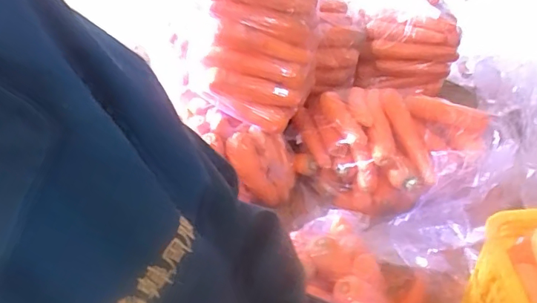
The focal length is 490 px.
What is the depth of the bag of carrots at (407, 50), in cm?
121.5
